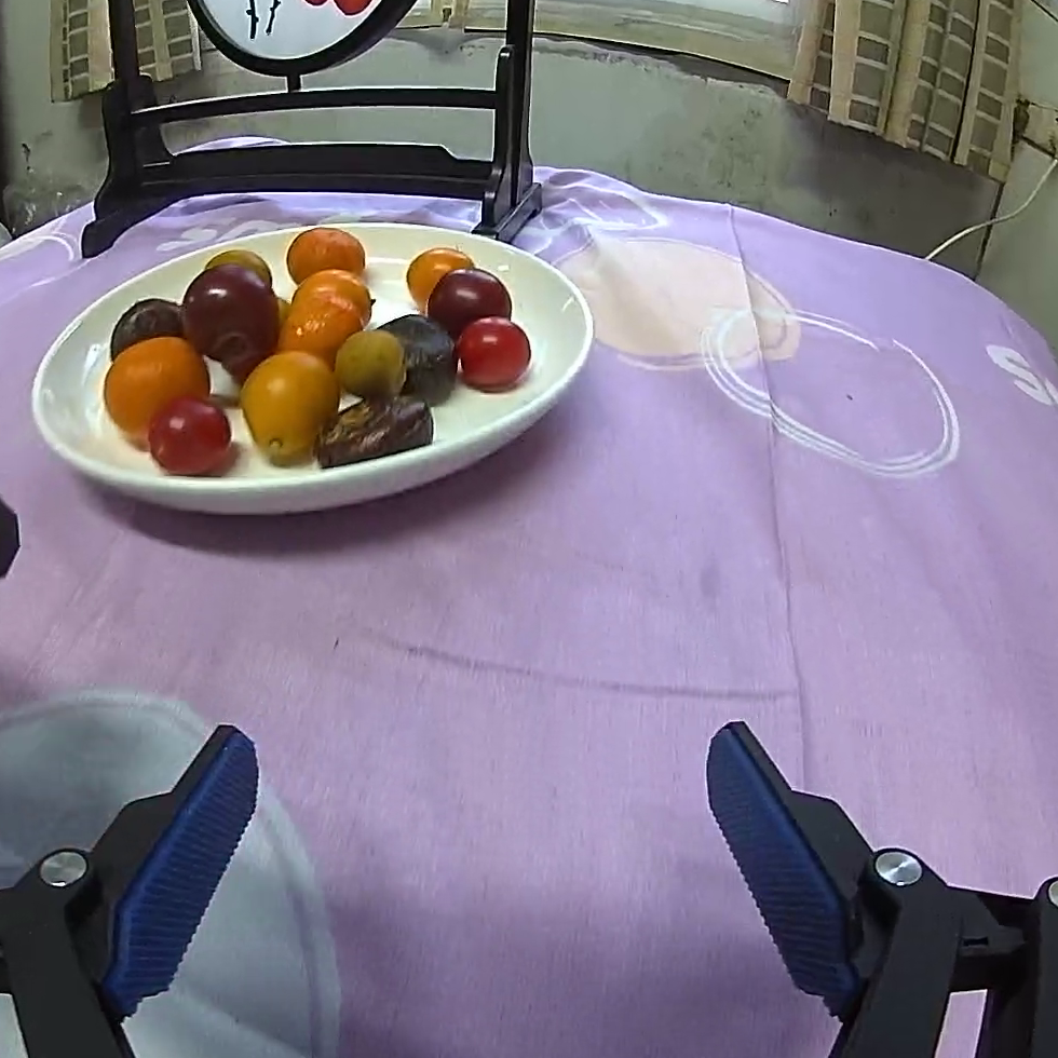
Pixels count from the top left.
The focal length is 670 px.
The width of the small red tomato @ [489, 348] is 3.1 cm.
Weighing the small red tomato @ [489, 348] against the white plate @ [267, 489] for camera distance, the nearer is the white plate.
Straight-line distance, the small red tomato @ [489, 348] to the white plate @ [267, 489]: 12.0 cm.
